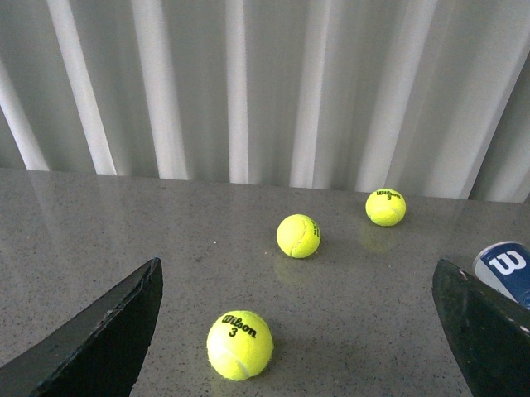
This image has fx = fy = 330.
* **end effector to the tennis can at (505, 268) axial (cm):** 22
* **lateral gap to the tennis can at (505, 268) (cm; positive means right):** 28
